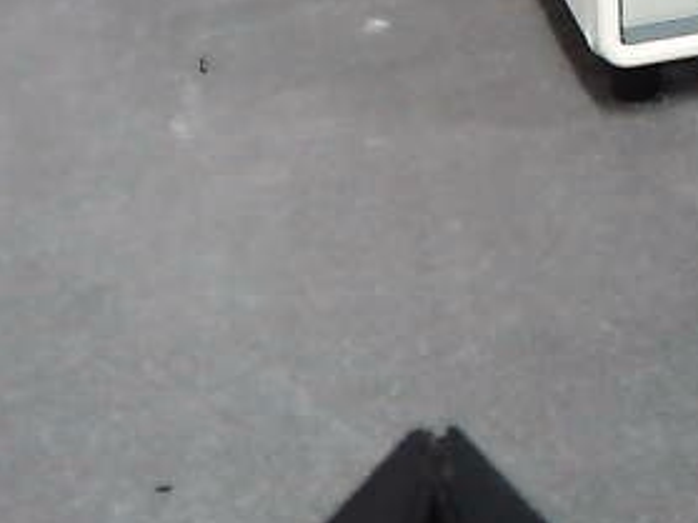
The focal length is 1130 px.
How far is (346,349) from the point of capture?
31.6 cm

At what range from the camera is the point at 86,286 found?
1.175 feet

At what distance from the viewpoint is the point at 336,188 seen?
1.251ft

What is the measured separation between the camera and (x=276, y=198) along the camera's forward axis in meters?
0.383

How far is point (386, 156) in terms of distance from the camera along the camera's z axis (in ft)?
1.289

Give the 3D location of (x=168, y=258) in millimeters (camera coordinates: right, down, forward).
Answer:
(-57, -1, 364)

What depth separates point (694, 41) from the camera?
36.3 cm

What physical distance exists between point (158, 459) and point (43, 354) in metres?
0.062

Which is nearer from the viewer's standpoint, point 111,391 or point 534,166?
point 111,391

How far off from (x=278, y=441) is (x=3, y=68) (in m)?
0.275

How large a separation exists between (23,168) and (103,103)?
0.048 metres

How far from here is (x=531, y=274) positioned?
32.9cm

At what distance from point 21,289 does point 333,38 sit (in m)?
0.179

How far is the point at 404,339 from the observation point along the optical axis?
12.38 inches

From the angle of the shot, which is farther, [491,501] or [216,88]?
[216,88]

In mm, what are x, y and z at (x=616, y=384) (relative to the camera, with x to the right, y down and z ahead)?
(69, 31, 287)

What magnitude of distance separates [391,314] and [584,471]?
0.264 ft

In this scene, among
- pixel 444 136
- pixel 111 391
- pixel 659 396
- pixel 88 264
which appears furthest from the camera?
pixel 444 136

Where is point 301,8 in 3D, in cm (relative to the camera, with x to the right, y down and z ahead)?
(-2.1, -11.2, 50.4)

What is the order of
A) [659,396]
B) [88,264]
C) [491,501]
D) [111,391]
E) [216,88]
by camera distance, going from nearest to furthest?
[491,501] → [659,396] → [111,391] → [88,264] → [216,88]

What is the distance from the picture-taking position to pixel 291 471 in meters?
0.282

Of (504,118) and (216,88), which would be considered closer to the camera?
(504,118)

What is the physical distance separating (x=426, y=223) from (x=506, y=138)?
5.4 centimetres
